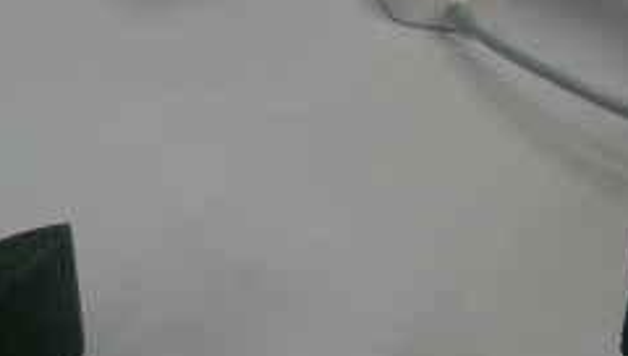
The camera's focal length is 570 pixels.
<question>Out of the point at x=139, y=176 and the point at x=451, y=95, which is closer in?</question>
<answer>The point at x=139, y=176</answer>
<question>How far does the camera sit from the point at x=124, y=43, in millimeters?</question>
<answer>271 millimeters</answer>
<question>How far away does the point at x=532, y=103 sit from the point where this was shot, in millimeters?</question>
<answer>311 millimeters</answer>
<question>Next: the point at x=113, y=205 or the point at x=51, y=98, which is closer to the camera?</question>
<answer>The point at x=113, y=205</answer>
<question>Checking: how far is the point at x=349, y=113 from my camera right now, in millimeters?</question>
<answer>265 millimeters</answer>
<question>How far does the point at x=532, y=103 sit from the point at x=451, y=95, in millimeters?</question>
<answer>48 millimeters</answer>
